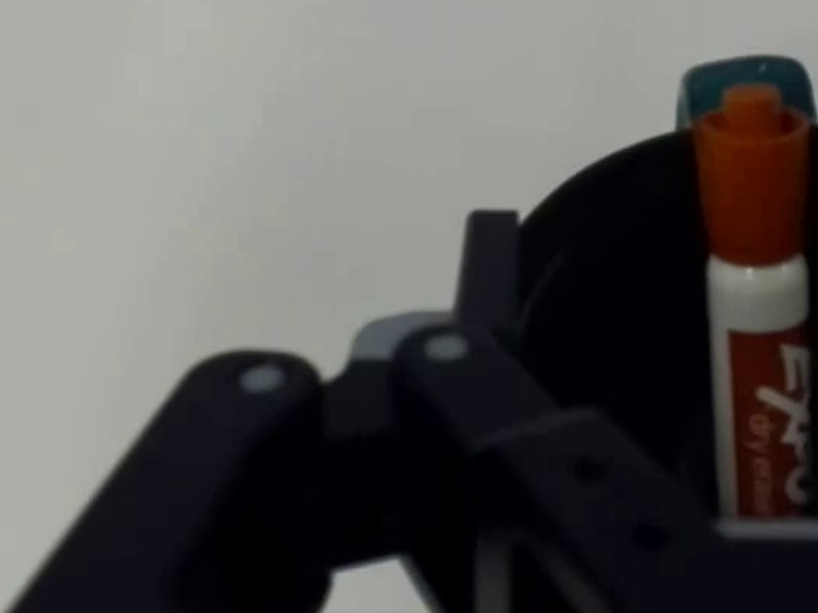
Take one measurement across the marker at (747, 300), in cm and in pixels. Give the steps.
Actual size: about 1.6 cm
Opposite edges: (706, 301), (807, 300)
Apparent size = sqrt((807 - 706)^2 + (301 - 300)^2) = 101 px
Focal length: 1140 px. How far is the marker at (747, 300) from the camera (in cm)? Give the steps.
Distance from the camera = focal length * actual size / apparent size = 1140 * 1.6 / 101 = 18.1 cm
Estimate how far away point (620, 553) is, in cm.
8.4
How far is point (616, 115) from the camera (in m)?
0.31
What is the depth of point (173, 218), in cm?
30.5
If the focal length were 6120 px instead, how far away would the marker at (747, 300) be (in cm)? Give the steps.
Distance from the camera = focal length * actual size / apparent size = 6120 * 1.6 / 101 = 97.0 cm
